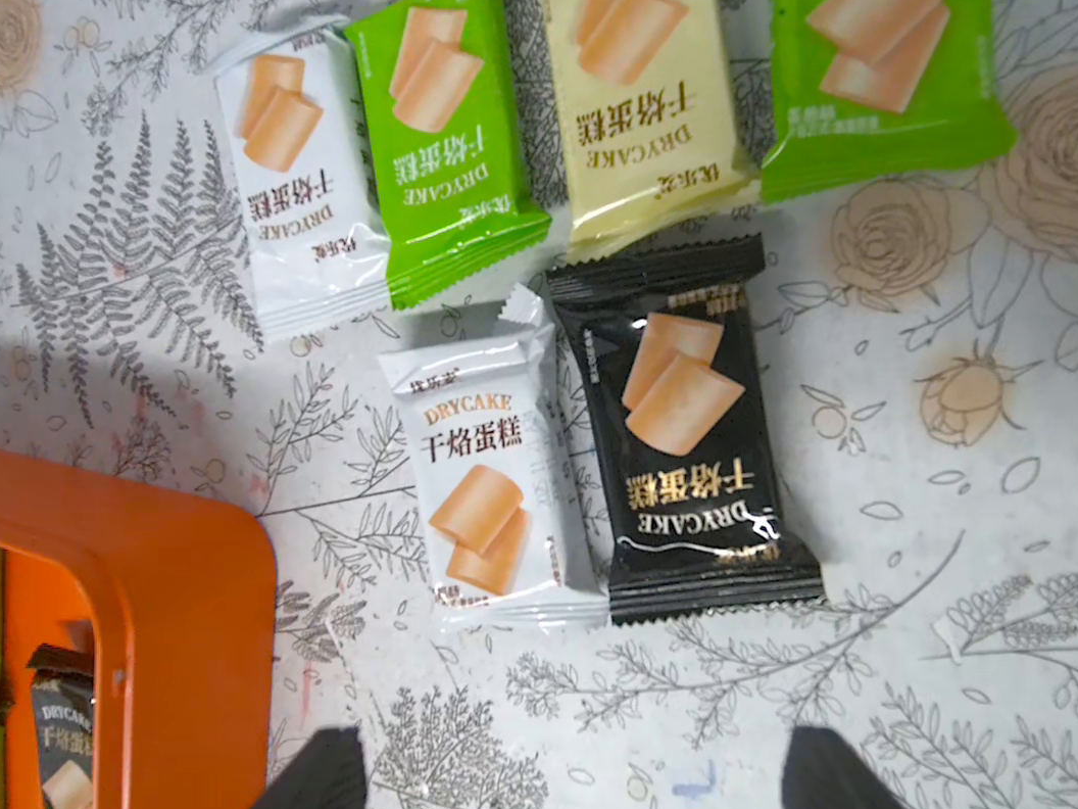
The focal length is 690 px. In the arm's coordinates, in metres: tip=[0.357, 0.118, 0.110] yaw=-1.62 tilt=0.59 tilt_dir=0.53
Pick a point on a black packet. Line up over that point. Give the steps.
Black packet: pixel (708, 550)
Where the gripper would land: (689, 598)
Offset right in the image ≈ 0.005 m
Offset up in the image ≈ 0.012 m
Image right, in the arm's axes = (cos(yaw), sin(yaw)) = (cos(-1.62), sin(-1.62)) = (-0.049, -0.999)
Image up, in the arm's axes = (-sin(yaw), cos(yaw)) = (0.999, -0.049)
Move = offset right * image right + offset up * image up = 0.005 * (-0.049, -0.999) + 0.012 * (0.999, -0.049) = (0.012, -0.006) m
Target = tip + move = (0.357, 0.118) + (0.012, -0.006) = (0.369, 0.112) m
Length of the move = sqrt(0.012^2 + (-0.006)^2) = 0.013 m
Lined up to begin with (within 0.02 m)? 0.013 < 0.02, so yes
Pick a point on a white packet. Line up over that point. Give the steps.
White packet: pixel (321, 248)
Where the gripper would land: (689, 598)
Offset right in the image ≈ -0.110 m
Offset up in the image ≈ 0.088 m
Image right, in the arm's axes = (cos(yaw), sin(yaw)) = (cos(-1.62), sin(-1.62)) = (-0.049, -0.999)
Image up, in the arm's axes = (-sin(yaw), cos(yaw)) = (0.999, -0.049)
Move = offset right * image right + offset up * image up = -0.110 * (-0.049, -0.999) + 0.088 * (0.999, -0.049) = (0.093, 0.106) m
Target = tip + move = (0.357, 0.118) + (0.093, 0.106) = (0.450, 0.224) m
Length of the move = sqrt(0.093^2 + 0.106^2) = 0.141 m
Lined up to begin with (within 0.02 m)? 0.141 >= 0.02, so no
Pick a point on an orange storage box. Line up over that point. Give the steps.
Orange storage box: pixel (150, 563)
Where the gripper would land: (689, 598)
Offset right in the image ≈ -0.148 m
Offset up in the image ≈ 0.002 m
Image right, in the arm's axes = (cos(yaw), sin(yaw)) = (cos(-1.62), sin(-1.62)) = (-0.049, -0.999)
Image up, in the arm's axes = (-sin(yaw), cos(yaw)) = (0.999, -0.049)
Move = offset right * image right + offset up * image up = -0.148 * (-0.049, -0.999) + 0.002 * (0.999, -0.049) = (0.009, 0.148) m
Target = tip + move = (0.357, 0.118) + (0.009, 0.148) = (0.366, 0.266) m
Length of the move = sqrt(0.009^2 + 0.148^2) = 0.148 m
Lined up to begin with (within 0.02 m)? 0.148 >= 0.02, so no
